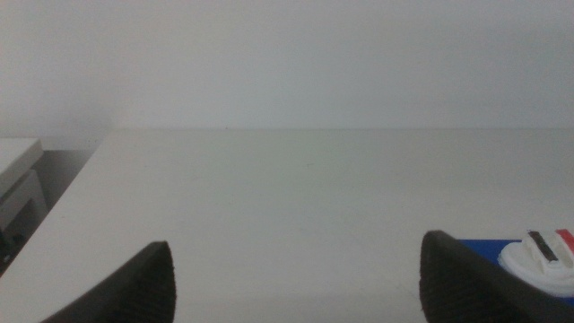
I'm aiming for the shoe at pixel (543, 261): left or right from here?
The shoe at pixel (543, 261)? right.
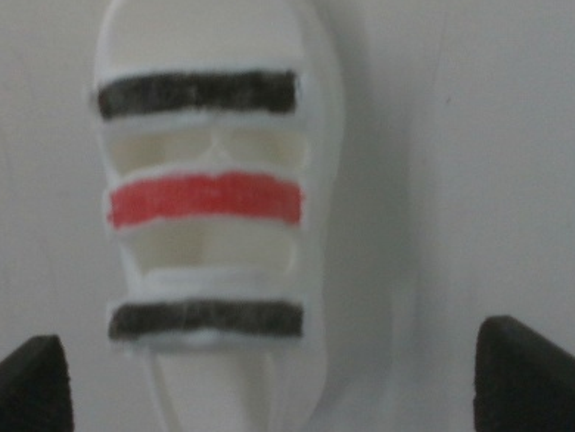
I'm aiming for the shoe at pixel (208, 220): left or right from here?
The shoe at pixel (208, 220)? left.
